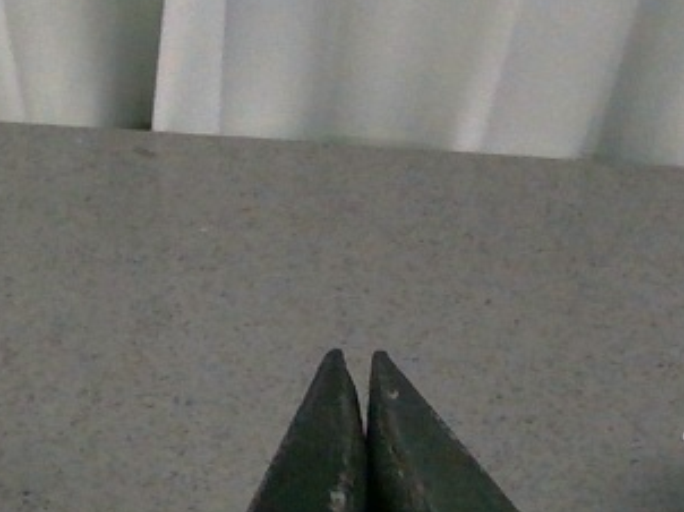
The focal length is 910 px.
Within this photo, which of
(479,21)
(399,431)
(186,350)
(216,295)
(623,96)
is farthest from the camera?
(623,96)

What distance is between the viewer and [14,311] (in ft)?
1.477

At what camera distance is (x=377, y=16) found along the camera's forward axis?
0.563 metres

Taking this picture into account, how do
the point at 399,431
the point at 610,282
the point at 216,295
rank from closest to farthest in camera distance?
1. the point at 399,431
2. the point at 216,295
3. the point at 610,282

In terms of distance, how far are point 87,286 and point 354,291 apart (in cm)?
14.2

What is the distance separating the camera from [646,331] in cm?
48.9

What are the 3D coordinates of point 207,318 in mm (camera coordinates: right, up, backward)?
(-69, -32, -461)

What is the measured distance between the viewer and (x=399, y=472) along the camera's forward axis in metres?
0.081

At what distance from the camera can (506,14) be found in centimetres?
55.3

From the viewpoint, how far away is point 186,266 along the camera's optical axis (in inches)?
19.40

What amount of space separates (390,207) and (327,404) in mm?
474

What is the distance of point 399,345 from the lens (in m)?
0.461

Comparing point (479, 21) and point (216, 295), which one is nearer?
point (216, 295)

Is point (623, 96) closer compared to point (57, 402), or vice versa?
point (57, 402)

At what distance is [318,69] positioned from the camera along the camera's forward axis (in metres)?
0.578

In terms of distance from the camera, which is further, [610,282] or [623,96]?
[623,96]

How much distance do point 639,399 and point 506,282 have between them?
0.096 m

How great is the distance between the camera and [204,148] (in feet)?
1.947

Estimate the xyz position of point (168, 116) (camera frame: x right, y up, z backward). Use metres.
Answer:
(-0.116, 0.093, -0.595)

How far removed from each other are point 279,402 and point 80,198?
200 millimetres

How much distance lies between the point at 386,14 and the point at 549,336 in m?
0.224

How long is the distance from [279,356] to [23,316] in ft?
0.431

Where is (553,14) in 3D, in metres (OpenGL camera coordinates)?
(0.127, 0.146, -0.551)
